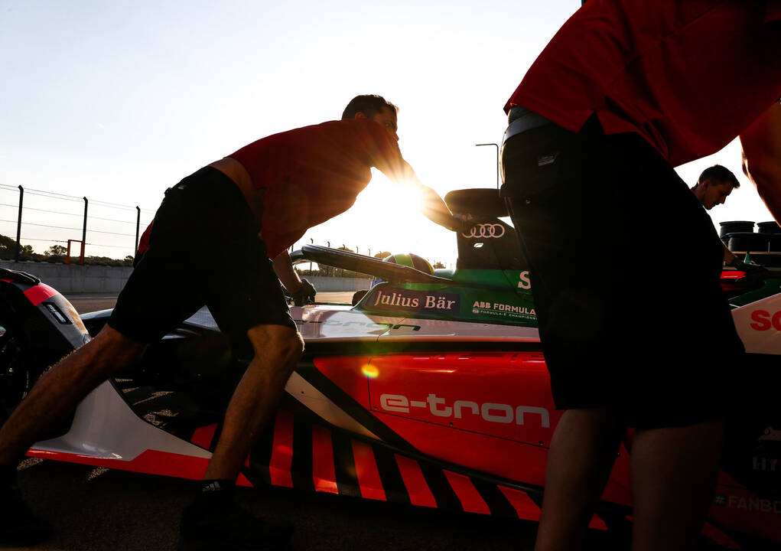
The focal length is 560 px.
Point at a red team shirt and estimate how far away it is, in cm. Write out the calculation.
Location: (314, 175)
Endpoints: (141, 252), (392, 138)
Size in the image = sqrt((392 - 141)**2 + (252 - 138)**2) = 276 px
Physical size ~ 73.3 cm
Distance = focal length * physical size / size in the image = 560 * 73.3 / 276 = 148.7 cm
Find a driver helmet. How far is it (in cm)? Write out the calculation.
Location: (407, 262)
Endpoints: (372, 280), (428, 261)
Size in the image = sqrt((428 - 372)**2 + (280 - 261)**2) = 59 px
Physical size ~ 24.4 cm
Distance = focal length * physical size / size in the image = 560 * 24.4 / 59 = 231.6 cm
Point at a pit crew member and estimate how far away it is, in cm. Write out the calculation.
Location: (717, 195)
Endpoints: (708, 167), (740, 268)
Size in the image = sqrt((740 - 708)**2 + (268 - 167)**2) = 106 px
Physical size ~ 56.1 cm
Distance = focal length * physical size / size in the image = 560 * 56.1 / 106 = 296.4 cm
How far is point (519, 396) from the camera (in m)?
1.374
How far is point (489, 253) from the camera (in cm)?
190.0
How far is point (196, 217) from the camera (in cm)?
135.9
